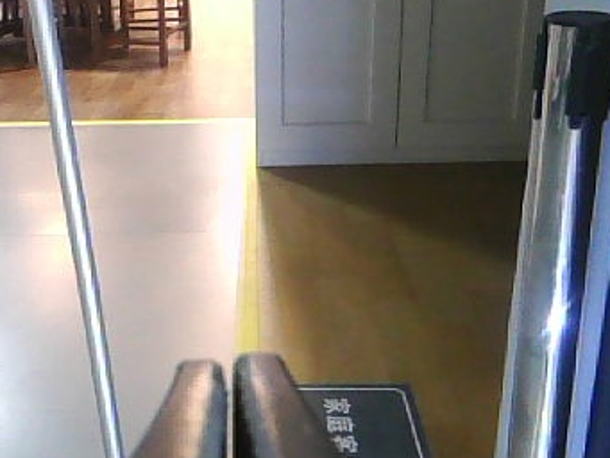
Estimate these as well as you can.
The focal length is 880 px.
the depth at point (288,52)? Roughly is fine. Don't use digits.
Answer: two hundred ninety-four centimetres
Next: depth of point (483,25) minus depth of point (11,360). Roughly is fine. Don't use digits.
Answer: one hundred six centimetres
Give me the range from the camera to point (194,353). Roughly is fine. Don't use digits.
Answer: one hundred eighty-six centimetres
In this picture, how far from the camera is point (541,251)? Roughly is fine. Don't use digits.
Answer: ninety-six centimetres
How far does point (424,167) lie from the point of view of this shot? Roughly is fine. Don't use digits.
Answer: two hundred ninety-four centimetres
Camera-to-point (219,163) range? Roughly is fine. Don't use digits.
Answer: two hundred ninety-one centimetres
What is the Euclidean distance between point (541,251) and point (194,353)? Roughly is fine. Don't use digits.
Answer: one hundred five centimetres
